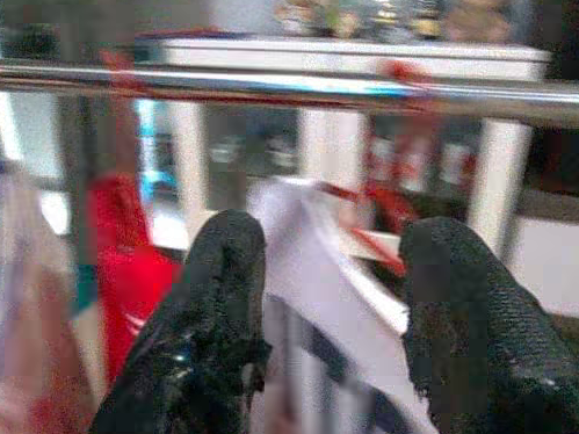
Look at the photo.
In terms of depth, which comes first from the camera: the point at (185, 163) or the point at (482, 137)?
A. the point at (482, 137)
B. the point at (185, 163)
=> A.
What's the camera depth reading for the point at (359, 160)?
A. 0.510 m
B. 0.930 m
C. 0.280 m
=> B.
From the camera, how far is the point at (386, 150)?
A. 0.293 m
B. 0.520 m
C. 0.925 m
=> C.
The point at (412, 310) vs the point at (274, 158), which is nearer the lens?
A. the point at (274, 158)
B. the point at (412, 310)
=> B.
What depth does the camera see the point at (572, 159) at?
A. 0.831 m
B. 0.424 m
=> A.
